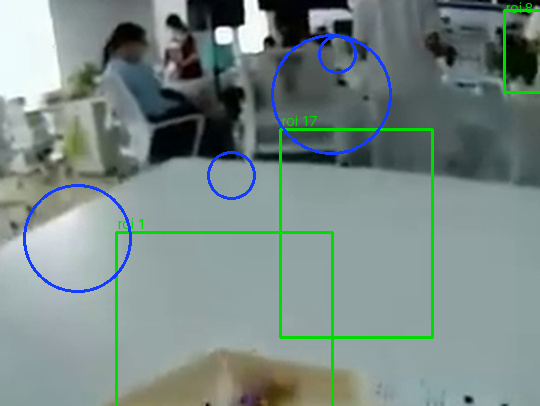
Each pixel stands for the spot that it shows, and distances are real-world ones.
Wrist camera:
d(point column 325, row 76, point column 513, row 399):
166.6 centimetres
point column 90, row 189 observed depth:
331.6 centimetres
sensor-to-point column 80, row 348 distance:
36.2 centimetres
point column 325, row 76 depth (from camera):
177.6 centimetres
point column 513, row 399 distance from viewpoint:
27.3 centimetres
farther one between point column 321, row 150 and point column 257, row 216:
point column 321, row 150
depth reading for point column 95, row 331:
39.0 centimetres
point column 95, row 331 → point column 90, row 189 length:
323.7 centimetres
